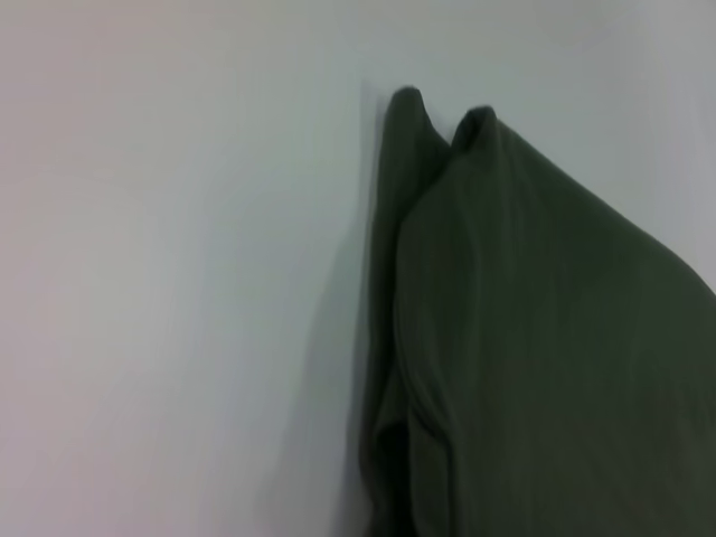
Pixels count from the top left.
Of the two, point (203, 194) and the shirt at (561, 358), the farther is the shirt at (561, 358).
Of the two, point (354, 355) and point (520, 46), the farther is point (520, 46).
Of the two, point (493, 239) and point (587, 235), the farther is point (587, 235).
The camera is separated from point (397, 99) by 31 cm.
